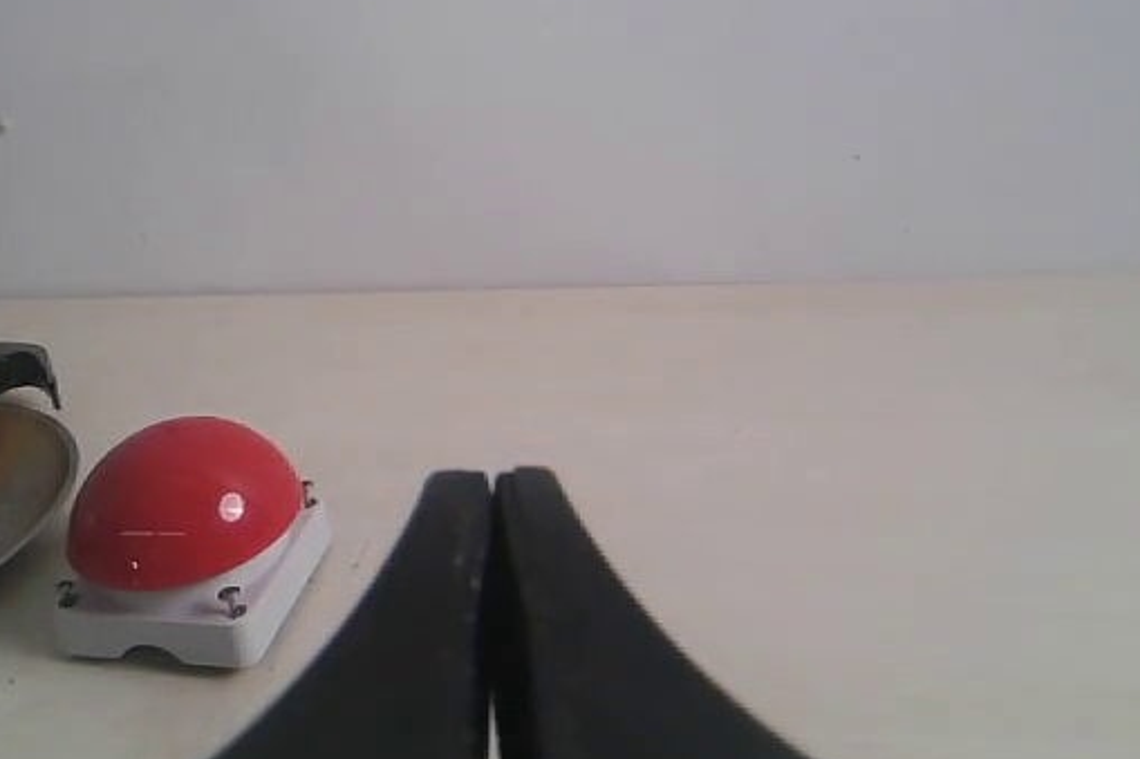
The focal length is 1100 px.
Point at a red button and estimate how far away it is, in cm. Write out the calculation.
Position in the image: (193, 498)
Edge pixels: (140, 434), (212, 576)
Size in pixels = sqrt((212 - 140)**2 + (576 - 434)**2) = 159 px
Actual size ~ 6.4 cm
Distance = focal length * actual size / size in pixels = 1100 * 6.4 / 159 = 44.3 cm
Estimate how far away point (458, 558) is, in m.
0.095
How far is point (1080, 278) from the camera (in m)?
0.695
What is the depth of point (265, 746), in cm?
6.9
